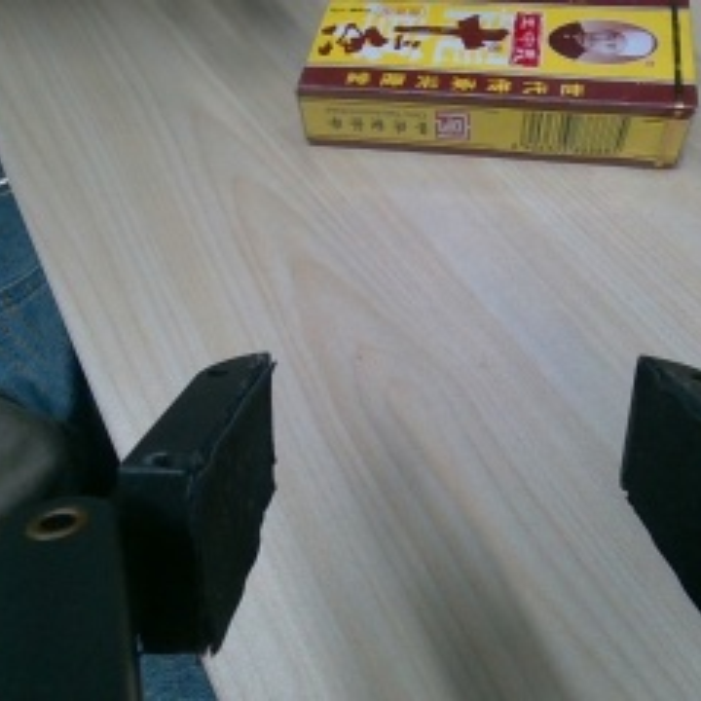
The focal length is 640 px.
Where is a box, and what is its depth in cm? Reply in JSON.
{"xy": [495, 80], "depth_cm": 19.3}
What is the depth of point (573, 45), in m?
0.199
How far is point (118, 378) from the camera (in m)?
0.179
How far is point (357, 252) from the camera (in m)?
0.194
